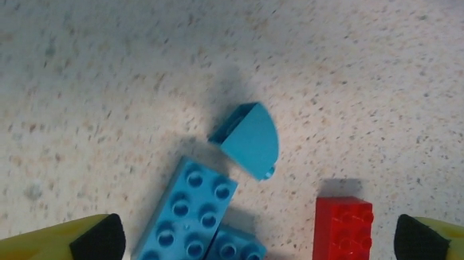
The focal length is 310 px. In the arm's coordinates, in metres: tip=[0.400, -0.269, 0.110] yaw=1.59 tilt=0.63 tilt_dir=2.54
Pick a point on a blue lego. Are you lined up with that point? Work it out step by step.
Blue lego: pixel (174, 242)
Spot straight below the gripper: (204, 186)
Gap right in the image ≈ -0.016 m
Gap up in the image ≈ -0.028 m
Image right, in the arm's axes = (cos(yaw), sin(yaw)) = (cos(1.59), sin(1.59)) = (-0.019, 1.000)
Image up, in the arm's axes = (-sin(yaw), cos(yaw)) = (-1.000, -0.019)
Move = gap right * image right + gap up * image up = -0.016 * (-0.019, 1.000) + (-0.028) * (-1.000, -0.019) = (0.028, -0.015) m
New position = tip + move = (0.400, -0.269) + (0.028, -0.015) = (0.428, -0.284) m
Distance to move = sqrt(0.028^2 + (-0.015)^2) = 0.032 m
Lined up (within 0.02 m)? 0.032 >= 0.02, so no
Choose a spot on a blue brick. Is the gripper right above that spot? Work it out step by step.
Blue brick: pixel (236, 251)
Spot straight below the gripper: (204, 186)
Gap right in the image ≈ 0.017 m
Gap up in the image ≈ -0.036 m
Image right, in the arm's axes = (cos(yaw), sin(yaw)) = (cos(1.59), sin(1.59)) = (-0.019, 1.000)
Image up, in the arm's axes = (-sin(yaw), cos(yaw)) = (-1.000, -0.019)
Move = gap right * image right + gap up * image up = 0.017 * (-0.019, 1.000) + (-0.036) * (-1.000, -0.019) = (0.036, 0.018) m
New position = tip + move = (0.400, -0.269) + (0.036, 0.018) = (0.436, -0.251) m
Distance to move = sqrt(0.036^2 + 0.018^2) = 0.040 m
Lined up (within 0.02 m)? 0.040 >= 0.02, so no
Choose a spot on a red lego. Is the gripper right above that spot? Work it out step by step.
Red lego: pixel (343, 242)
Spot straight below the gripper: (204, 186)
Gap right in the image ≈ 0.087 m
Gap up in the image ≈ -0.042 m
Image right, in the arm's axes = (cos(yaw), sin(yaw)) = (cos(1.59), sin(1.59)) = (-0.019, 1.000)
Image up, in the arm's axes = (-sin(yaw), cos(yaw)) = (-1.000, -0.019)
Move = gap right * image right + gap up * image up = 0.087 * (-0.019, 1.000) + (-0.042) * (-1.000, -0.019) = (0.040, 0.088) m
New position = tip + move = (0.400, -0.269) + (0.040, 0.088) = (0.440, -0.181) m
Distance to move = sqrt(0.040^2 + 0.088^2) = 0.097 m
Lined up (within 0.02 m)? 0.097 >= 0.02, so no
